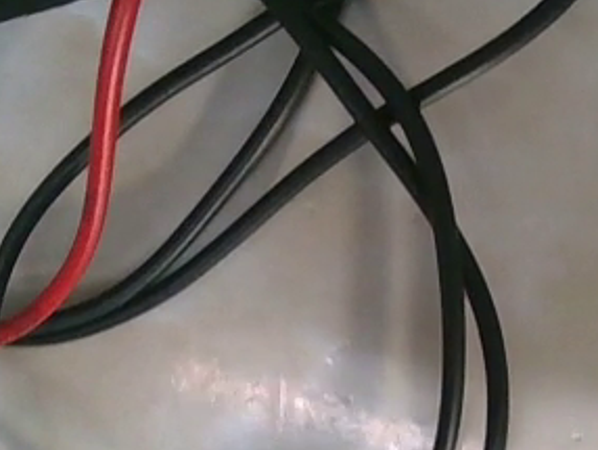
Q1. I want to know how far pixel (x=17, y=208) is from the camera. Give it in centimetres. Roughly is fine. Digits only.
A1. 15

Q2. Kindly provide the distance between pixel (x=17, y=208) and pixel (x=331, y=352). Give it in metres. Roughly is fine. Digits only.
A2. 0.06

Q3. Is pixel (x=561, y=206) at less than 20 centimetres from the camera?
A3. Yes.

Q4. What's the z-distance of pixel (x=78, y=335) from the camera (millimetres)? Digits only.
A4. 146

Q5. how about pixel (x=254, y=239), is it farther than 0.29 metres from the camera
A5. No.

